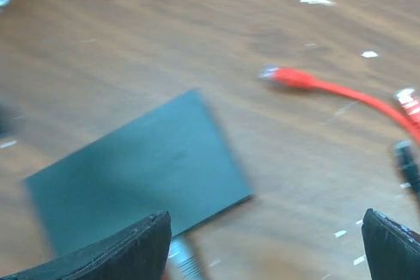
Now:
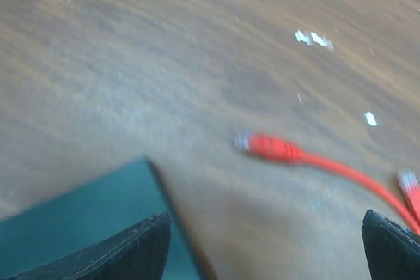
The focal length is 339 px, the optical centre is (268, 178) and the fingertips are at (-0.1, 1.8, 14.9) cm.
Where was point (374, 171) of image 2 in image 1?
[376, 92]
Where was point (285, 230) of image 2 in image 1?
[307, 143]
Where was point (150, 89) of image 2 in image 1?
[198, 49]
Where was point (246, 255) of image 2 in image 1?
[278, 165]
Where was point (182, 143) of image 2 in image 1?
[223, 84]
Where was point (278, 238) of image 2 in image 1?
[302, 150]
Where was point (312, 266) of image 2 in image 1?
[331, 171]
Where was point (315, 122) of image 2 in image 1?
[324, 60]
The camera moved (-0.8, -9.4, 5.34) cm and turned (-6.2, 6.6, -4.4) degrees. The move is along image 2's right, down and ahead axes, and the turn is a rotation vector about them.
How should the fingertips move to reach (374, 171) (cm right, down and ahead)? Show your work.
Match in image 1: (376, 92)
Lens distortion: small
Corrected for the turn = (376, 92) rotated by (6.2, -6.6, 4.4) degrees = (345, 62)
Shift in y = 62 - 171 = -109 px
Pixels from centre = 62 - 178 = -116 px
Depth = (focal length * move down - pixels from centre * move ahead) / shift = (339 * (-9.4) - (-116) * 5.34) / (-109) = (-3186.6 - (-619.44)) / (-109) = -2567.16 / (-109) = 23.6 cm
Right of the camera = (x - centre x) * depth / focal length = (374 - 268) * 23.6 / 339 = 7.4 cm
Down from the camera = (y - centre y) * depth / focal length = (171 - 178) * 23.6 / 339 = -0.5 cm
Offset = (right, down, depth) - fingertips = (7.4, -0.5, 23.6) - (-0.1, 1.8, 14.9) = (7.5, -2.3, 8.7) cm
Between the fingers? no
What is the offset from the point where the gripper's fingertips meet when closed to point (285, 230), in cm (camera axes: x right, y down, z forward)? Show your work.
Match in image 1: (307, 143)
Lens distortion: small
Corrected for the turn = (307, 143) rotated by (6.2, -6.6, 4.4) degrees = (272, 107)
Shift in y = 107 - 230 = -123 px
Pixels from centre = 107 - 178 = -71 px
Depth = (focal length * move down - pixels from centre * move ahead) / shift = (339 * (-9.4) - (-71) * 5.34) / (-123) = (-3186.6 - (-379.14)) / (-123) = -2807.46 / (-123) = 22.8 cm
Right of the camera = (x - centre x) * depth / focal length = (285 - 268) * 22.8 / 339 = 1.1 cm
Down from the camera = (y - centre y) * depth / focal length = (230 - 178) * 22.8 / 339 = 3.5 cm
Offset = (right, down, depth) - fingertips = (1.1, 3.5, 22.8) - (-0.1, 1.8, 14.9) = (1.2, 1.7, 7.9) cm
Between the fingers? no
